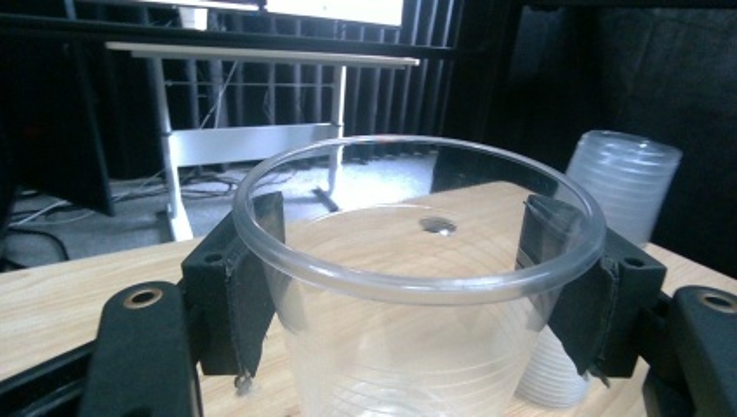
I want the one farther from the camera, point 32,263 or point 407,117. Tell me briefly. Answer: The farther one is point 407,117.
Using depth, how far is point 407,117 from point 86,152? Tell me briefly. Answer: approx 6 feet
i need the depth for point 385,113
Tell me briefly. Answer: Estimated at 8 feet.
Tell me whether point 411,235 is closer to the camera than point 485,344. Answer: No.
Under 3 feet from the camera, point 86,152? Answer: No.
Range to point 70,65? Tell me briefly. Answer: Looks like 4 feet.
